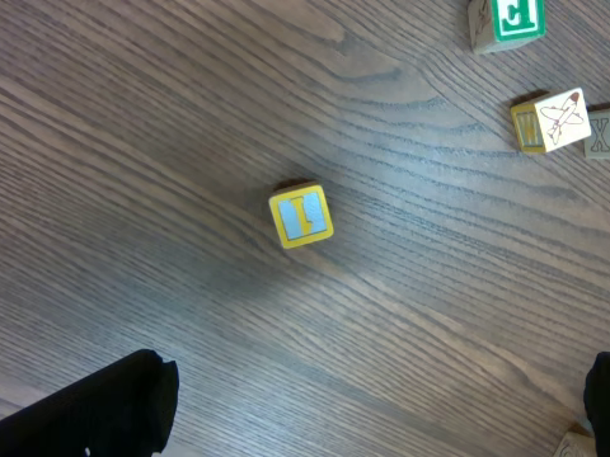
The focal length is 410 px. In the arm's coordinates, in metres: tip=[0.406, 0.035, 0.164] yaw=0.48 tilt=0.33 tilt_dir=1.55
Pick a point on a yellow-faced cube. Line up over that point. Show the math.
Yellow-faced cube: pixel (298, 203)
Spot straight below the gripper: (321, 238)
Error right in the picture ≈ -0.014 m
Error up in the picture ≈ 0.025 m
Picture right, in the arm's axes = (cos(yaw), sin(yaw)) = (cos(0.48), sin(0.48)) = (0.887, 0.462)
Picture up, in the arm's axes = (-sin(yaw), cos(yaw)) = (-0.462, 0.887)
Move = error right · picture right + error up · picture up = -0.014 · (0.887, 0.462) + 0.025 · (-0.462, 0.887) = (-0.024, 0.016) m
Goal = tip + move = (0.406, 0.035) + (-0.024, 0.016) = (0.382, 0.051) m
Distance to move = √((-0.024)² + 0.016²) = 0.029 m
Already lined up (within 0.02 m)? 0.029 ≥ 0.02, so no
